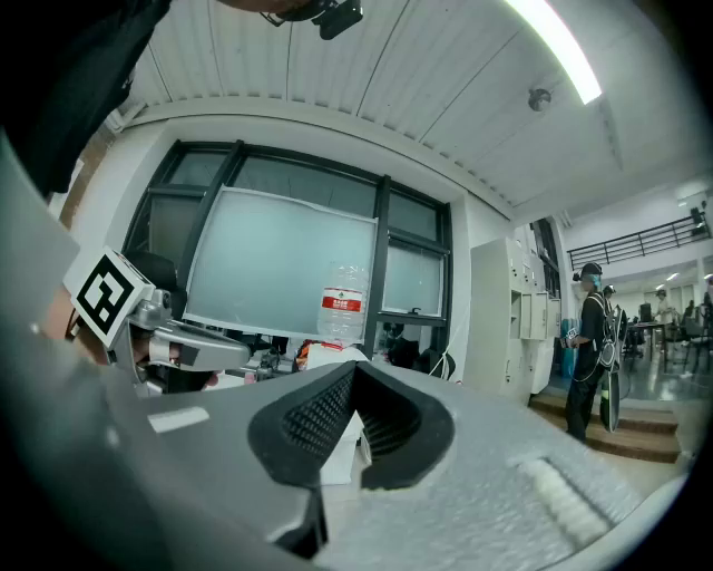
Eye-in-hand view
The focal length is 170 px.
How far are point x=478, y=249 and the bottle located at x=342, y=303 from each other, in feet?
Approximately 5.0 feet

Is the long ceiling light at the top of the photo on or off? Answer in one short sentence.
The ceiling light is on.

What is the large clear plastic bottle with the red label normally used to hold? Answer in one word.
Water

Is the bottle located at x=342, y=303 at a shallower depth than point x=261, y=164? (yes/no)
Yes

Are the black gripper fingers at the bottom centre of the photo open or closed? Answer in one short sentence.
The gripper fingers are partly open, with a gap between them.

